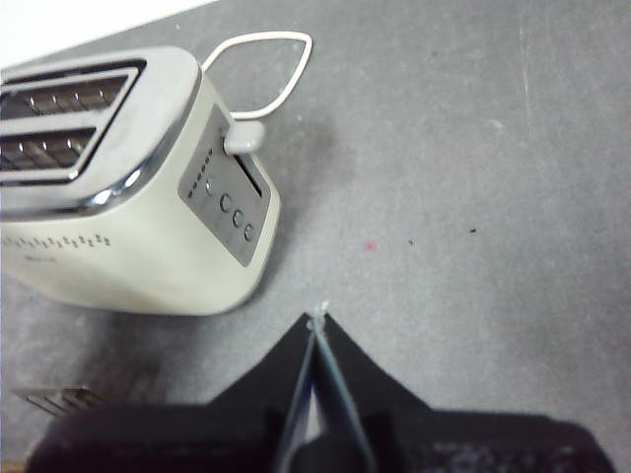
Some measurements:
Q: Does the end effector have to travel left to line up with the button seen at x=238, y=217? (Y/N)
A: Y
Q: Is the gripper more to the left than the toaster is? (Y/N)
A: N
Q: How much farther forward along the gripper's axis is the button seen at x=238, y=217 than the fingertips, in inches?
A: 8
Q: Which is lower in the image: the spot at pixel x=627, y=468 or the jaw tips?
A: the spot at pixel x=627, y=468
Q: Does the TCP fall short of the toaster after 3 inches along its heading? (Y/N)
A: Y
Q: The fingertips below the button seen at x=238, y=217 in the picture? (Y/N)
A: Y
